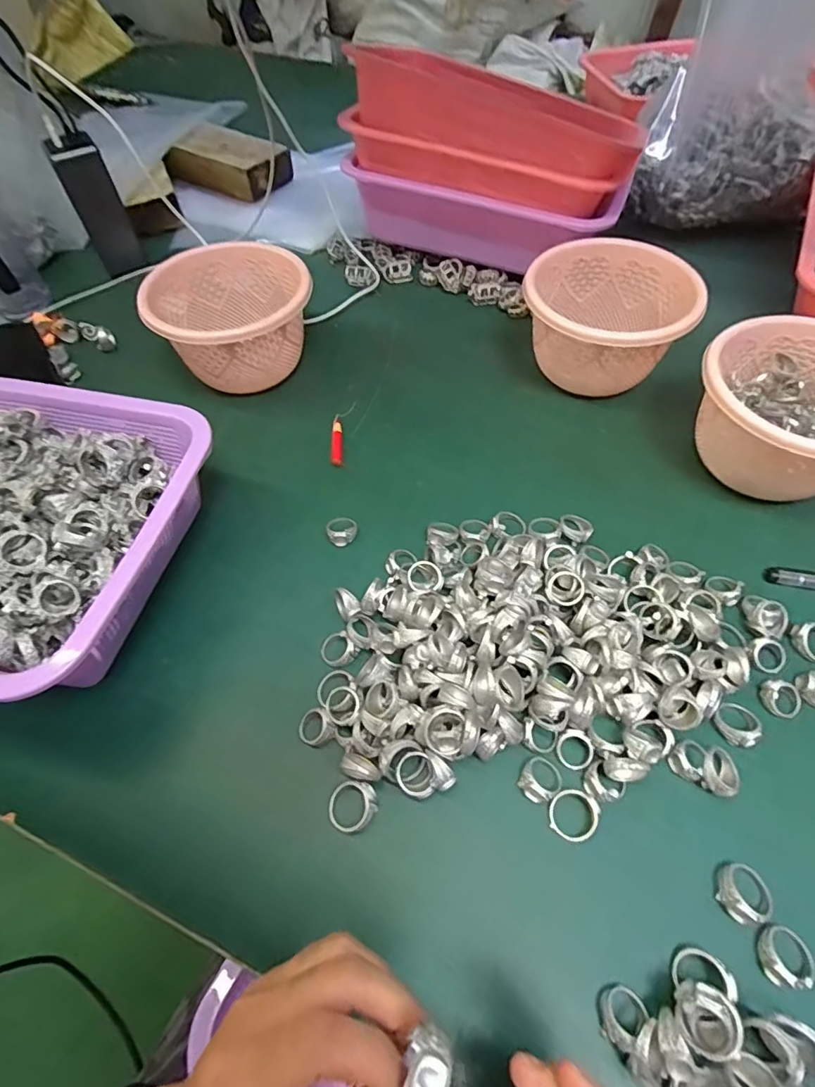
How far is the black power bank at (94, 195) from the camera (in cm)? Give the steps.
Edge pixels: (64, 134), (132, 271)
Actual span ≈ 17.3 cm
Span in the image = √((132 - 64)² + (271 - 134)²) = 153 px
Focal length ≈ 520 px
Distance from the camera = focal length × actual span / span in the image = 520 × 17.3 / 153 = 58.8 cm
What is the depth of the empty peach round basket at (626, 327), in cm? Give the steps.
Edge pixels: (524, 299), (708, 299)
Actual span ≈ 17.1 cm
Span in the image = 708 - 524 = 184 px
Distance from the camera = focal length × actual span / span in the image = 520 × 17.1 / 184 = 48.3 cm
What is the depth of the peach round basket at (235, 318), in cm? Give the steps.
Edge pixels: (136, 298), (311, 298)
Actual span ≈ 16.7 cm
Span in the image = 311 - 136 = 175 px
Distance from the camera = focal length × actual span / span in the image = 520 × 16.7 / 175 = 49.6 cm
